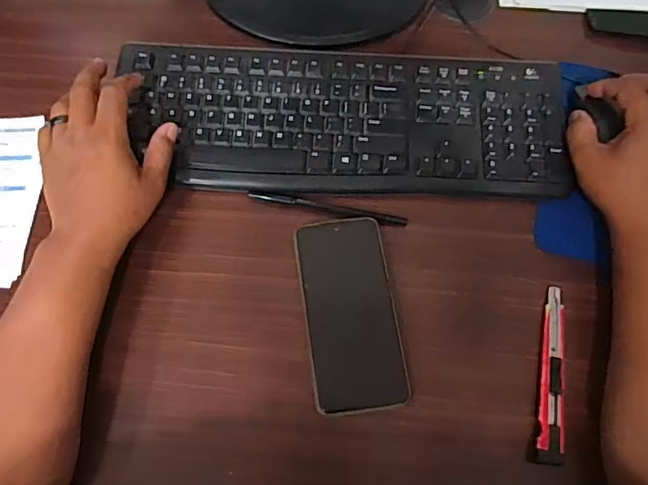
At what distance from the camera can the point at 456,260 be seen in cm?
46.3

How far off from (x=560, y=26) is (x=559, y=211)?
0.236 meters

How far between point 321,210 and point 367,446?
20.5 centimetres

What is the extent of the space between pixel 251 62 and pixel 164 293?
0.246 meters

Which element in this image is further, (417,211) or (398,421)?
(417,211)

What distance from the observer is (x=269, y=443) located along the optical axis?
0.400 meters

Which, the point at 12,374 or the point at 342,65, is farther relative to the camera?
the point at 342,65

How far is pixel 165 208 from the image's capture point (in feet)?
1.517

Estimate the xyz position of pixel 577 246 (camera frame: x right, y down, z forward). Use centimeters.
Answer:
(22.9, 0.4, 46.1)

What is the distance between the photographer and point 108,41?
560 millimetres

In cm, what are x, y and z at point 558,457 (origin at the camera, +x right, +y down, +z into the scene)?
(18.2, 16.8, 39.2)

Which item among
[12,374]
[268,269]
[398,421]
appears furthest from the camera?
[268,269]

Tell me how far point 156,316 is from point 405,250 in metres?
0.228

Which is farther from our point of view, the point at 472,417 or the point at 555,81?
the point at 555,81

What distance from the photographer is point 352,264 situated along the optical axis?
1.437 ft

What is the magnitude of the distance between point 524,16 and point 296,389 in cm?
47.1

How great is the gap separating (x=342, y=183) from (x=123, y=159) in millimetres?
191

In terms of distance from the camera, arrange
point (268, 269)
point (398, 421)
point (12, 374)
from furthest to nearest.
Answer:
1. point (268, 269)
2. point (398, 421)
3. point (12, 374)

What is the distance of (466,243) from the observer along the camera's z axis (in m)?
0.467

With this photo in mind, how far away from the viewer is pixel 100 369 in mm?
414

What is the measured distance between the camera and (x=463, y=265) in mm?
462

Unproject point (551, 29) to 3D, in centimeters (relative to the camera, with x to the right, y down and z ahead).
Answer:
(25.0, -23.4, 56.7)

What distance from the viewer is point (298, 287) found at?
0.432 metres
